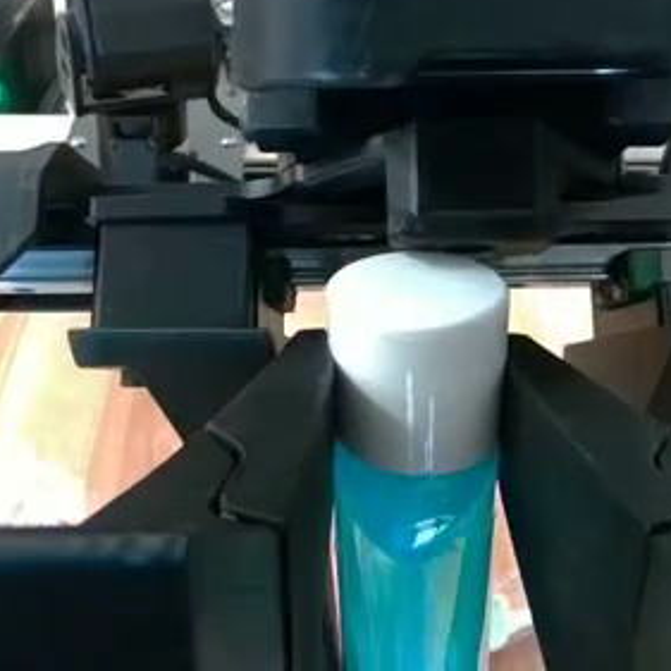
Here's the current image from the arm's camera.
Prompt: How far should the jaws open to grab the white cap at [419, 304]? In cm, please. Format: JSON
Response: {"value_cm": 2.0}

